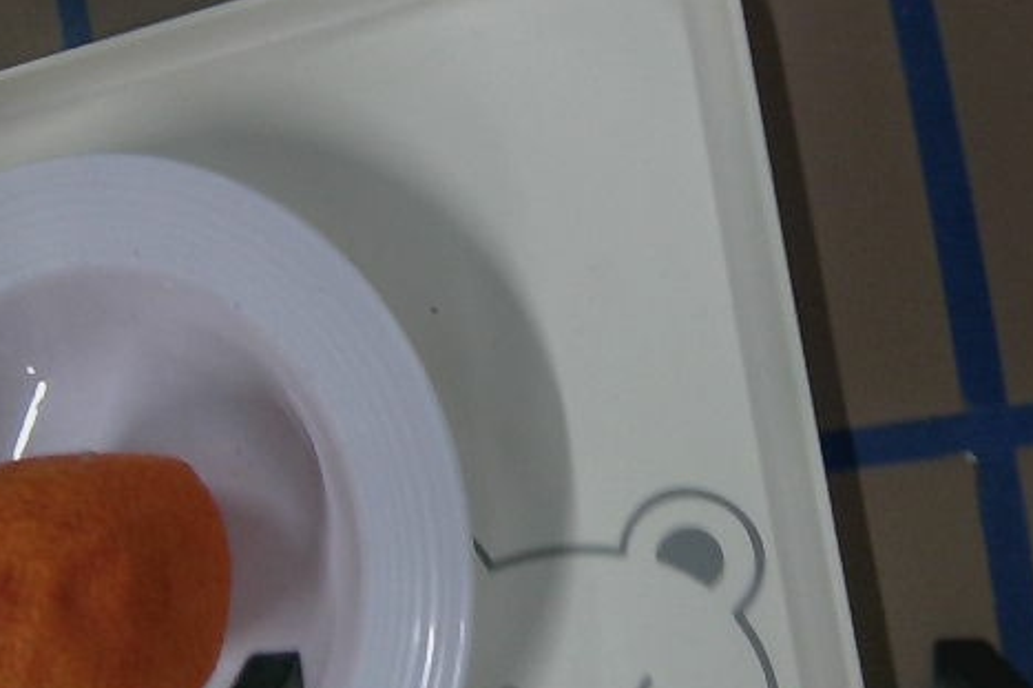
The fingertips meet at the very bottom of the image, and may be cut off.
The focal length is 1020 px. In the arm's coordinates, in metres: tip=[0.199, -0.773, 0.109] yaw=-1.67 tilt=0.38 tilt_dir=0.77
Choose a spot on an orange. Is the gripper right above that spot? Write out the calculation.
Orange: at (76, 596)
Where the gripper would land: (702, 587)
Offset right in the picture: about -0.125 m
Offset up in the picture: about 0.005 m
Picture right, in the arm's axes = (cos(yaw), sin(yaw)) = (cos(-1.67), sin(-1.67)) = (-0.099, -0.995)
Picture up, in the arm's axes = (-sin(yaw), cos(yaw)) = (0.995, -0.099)
Move = offset right * picture right + offset up * picture up = -0.125 * (-0.099, -0.995) + 0.005 * (0.995, -0.099) = (0.017, 0.124) m
Goal = tip + move = (0.199, -0.773) + (0.017, 0.124) = (0.216, -0.649) m
Distance to move = sqrt(0.017^2 + 0.124^2) = 0.125 m
Lined up (within 0.02 m)? 0.125 >= 0.02, so no
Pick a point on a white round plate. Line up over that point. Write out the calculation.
White round plate: at (85, 301)
Where the gripper would land: (702, 587)
Offset right in the picture: about -0.163 m
Offset up in the picture: about 0.077 m
Picture right, in the arm's axes = (cos(yaw), sin(yaw)) = (cos(-1.67), sin(-1.67)) = (-0.099, -0.995)
Picture up, in the arm's axes = (-sin(yaw), cos(yaw)) = (0.995, -0.099)
Move = offset right * picture right + offset up * picture up = -0.163 * (-0.099, -0.995) + 0.077 * (0.995, -0.099) = (0.093, 0.155) m
Goal = tip + move = (0.199, -0.773) + (0.093, 0.155) = (0.292, -0.618) m
Distance to move = sqrt(0.093^2 + 0.155^2) = 0.181 m
Lined up before moving (within 0.02 m)? 0.181 >= 0.02, so no
